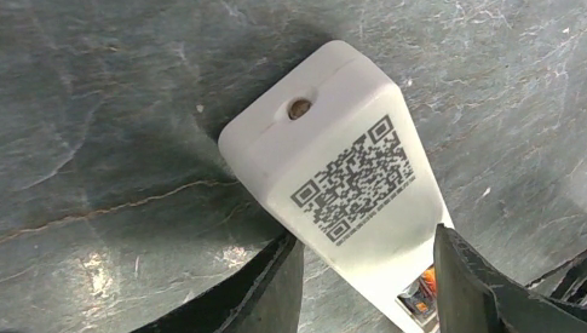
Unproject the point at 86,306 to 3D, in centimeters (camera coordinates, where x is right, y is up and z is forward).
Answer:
(-4.5, -3.1, 12.3)

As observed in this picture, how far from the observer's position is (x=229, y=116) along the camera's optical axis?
110 mm

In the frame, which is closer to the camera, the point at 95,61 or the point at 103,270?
the point at 95,61

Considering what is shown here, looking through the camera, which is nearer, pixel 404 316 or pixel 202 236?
pixel 202 236

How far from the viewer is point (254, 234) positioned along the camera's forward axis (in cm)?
14.0

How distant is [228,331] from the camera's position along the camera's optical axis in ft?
0.257

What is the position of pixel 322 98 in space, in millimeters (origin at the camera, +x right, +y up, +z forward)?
(6, 13, 102)

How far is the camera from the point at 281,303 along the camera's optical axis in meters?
0.112

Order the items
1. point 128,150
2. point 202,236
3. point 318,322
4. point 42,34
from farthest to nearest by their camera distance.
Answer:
point 318,322 > point 202,236 > point 128,150 > point 42,34

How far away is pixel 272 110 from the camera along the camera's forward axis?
0.105 metres

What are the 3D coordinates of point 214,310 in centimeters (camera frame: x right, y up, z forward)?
(-1.3, -2.4, 8.9)

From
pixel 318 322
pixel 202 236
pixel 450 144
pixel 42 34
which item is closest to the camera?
pixel 42 34

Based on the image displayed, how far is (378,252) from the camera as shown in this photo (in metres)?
0.140

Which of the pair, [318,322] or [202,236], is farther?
[318,322]

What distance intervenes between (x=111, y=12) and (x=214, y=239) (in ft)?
0.208

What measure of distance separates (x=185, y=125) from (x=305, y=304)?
0.316 feet

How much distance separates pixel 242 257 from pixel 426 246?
0.181 ft

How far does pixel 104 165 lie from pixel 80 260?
0.079 ft

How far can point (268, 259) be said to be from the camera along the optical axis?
0.116 m

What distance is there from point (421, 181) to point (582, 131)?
0.147m

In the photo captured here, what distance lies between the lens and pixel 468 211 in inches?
8.32

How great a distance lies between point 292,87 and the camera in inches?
4.14

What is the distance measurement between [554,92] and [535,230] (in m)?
0.126
